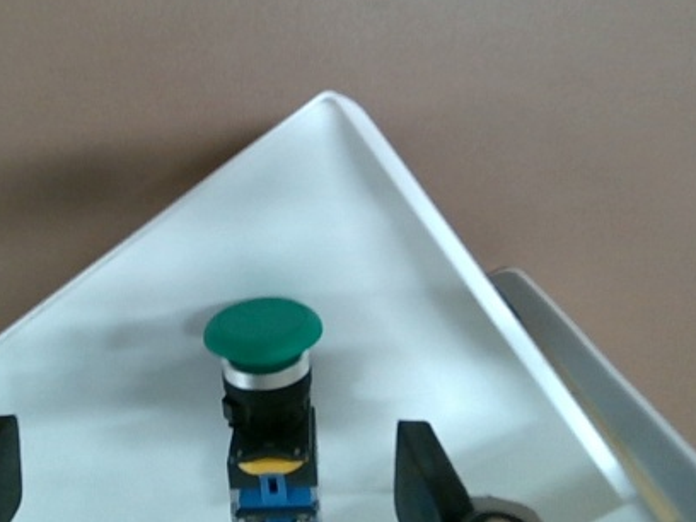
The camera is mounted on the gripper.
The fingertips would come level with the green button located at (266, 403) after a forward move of 0.05 metres.
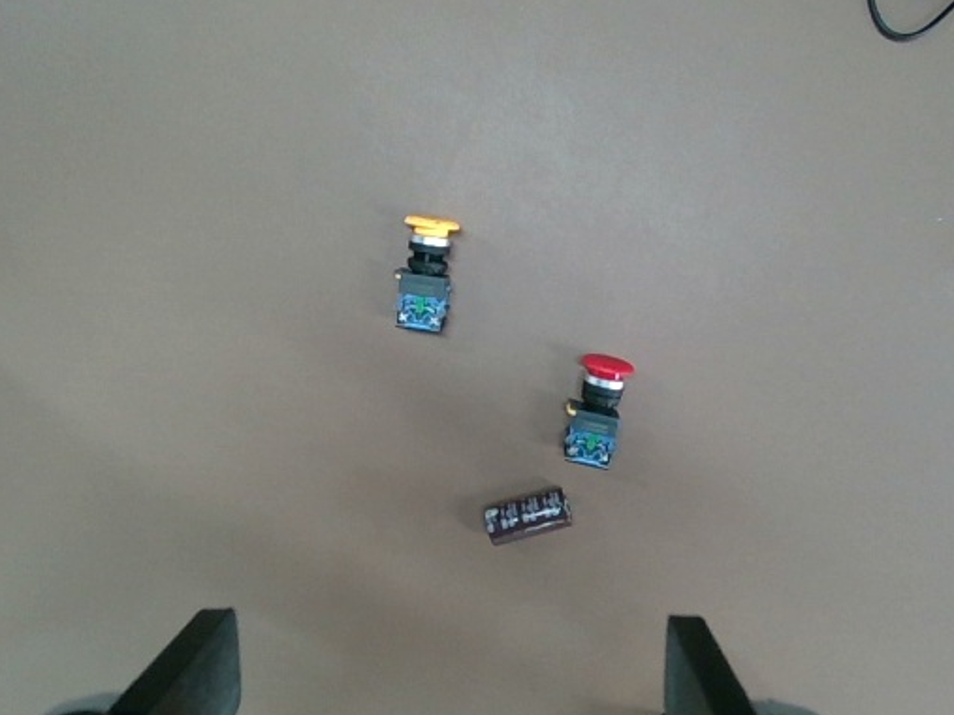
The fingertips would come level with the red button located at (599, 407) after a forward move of 0.36 metres.
